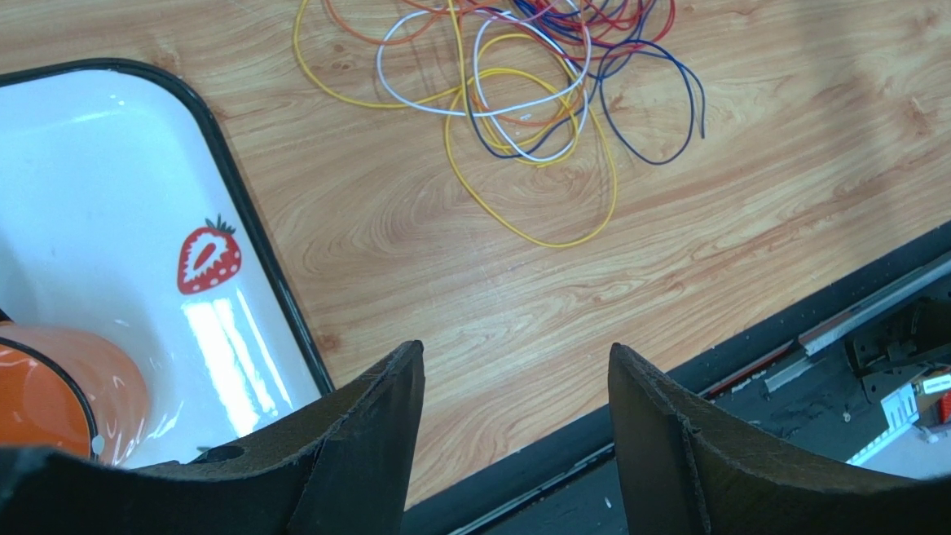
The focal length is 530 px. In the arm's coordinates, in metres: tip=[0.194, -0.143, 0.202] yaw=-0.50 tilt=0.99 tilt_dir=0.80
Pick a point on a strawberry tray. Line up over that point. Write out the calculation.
Strawberry tray: pixel (112, 176)
Where the gripper would land: (401, 336)
Gap right in the picture ≈ -0.152 m
Gap up in the picture ≈ 0.082 m
Picture right, in the arm's axes = (cos(yaw), sin(yaw)) = (cos(-0.50), sin(-0.50)) = (0.878, -0.479)
Picture up, in the arm's axes = (-sin(yaw), cos(yaw)) = (0.479, 0.878)
Move = gap right * picture right + gap up * picture up = -0.152 * (0.878, -0.479) + 0.082 * (0.479, 0.878) = (-0.094, 0.145) m
Goal = tip + move = (0.194, -0.143) + (-0.094, 0.145) = (0.100, 0.002) m
Distance to move = sqrt((-0.094)^2 + 0.145^2) = 0.173 m
Lined up to begin with (within 0.02 m)? 0.173 >= 0.02, so no
